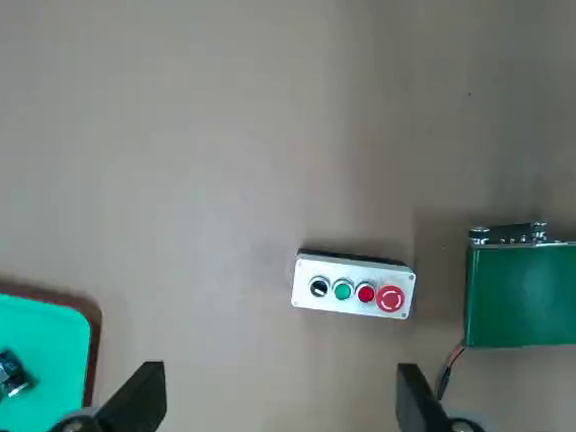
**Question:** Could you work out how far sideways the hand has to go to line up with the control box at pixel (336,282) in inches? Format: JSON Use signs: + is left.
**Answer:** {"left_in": -1.8}

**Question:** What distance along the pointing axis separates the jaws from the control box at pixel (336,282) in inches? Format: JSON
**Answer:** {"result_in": 15.6}

